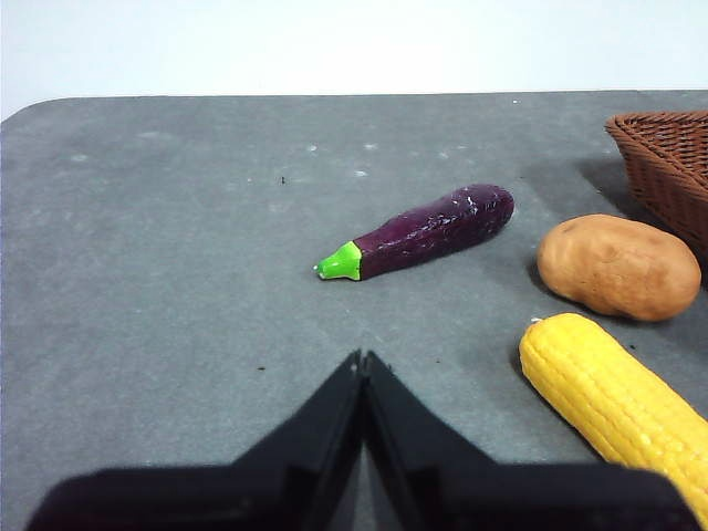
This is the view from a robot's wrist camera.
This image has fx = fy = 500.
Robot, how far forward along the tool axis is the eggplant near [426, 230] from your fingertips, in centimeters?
Roughly 22.8 centimeters ahead of the tips.
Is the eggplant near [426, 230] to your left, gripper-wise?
No
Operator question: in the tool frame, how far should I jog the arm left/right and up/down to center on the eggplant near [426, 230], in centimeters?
The gripper should go 4.6 centimeters to the right and 2.9 centimeters down.
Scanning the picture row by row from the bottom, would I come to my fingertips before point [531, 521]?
No.
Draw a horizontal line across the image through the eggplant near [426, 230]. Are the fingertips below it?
Yes.
